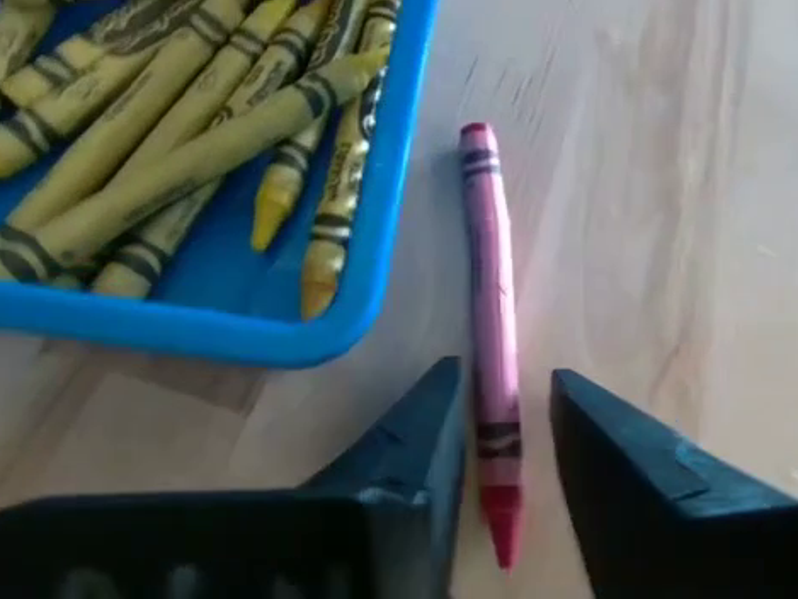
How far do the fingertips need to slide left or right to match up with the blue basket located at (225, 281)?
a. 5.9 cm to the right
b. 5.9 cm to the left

b

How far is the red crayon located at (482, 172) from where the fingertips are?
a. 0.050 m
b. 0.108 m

a

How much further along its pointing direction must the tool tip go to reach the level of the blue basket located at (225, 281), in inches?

0.3 in.

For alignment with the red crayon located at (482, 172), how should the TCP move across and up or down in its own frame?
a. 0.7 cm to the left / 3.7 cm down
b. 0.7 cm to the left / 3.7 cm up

b

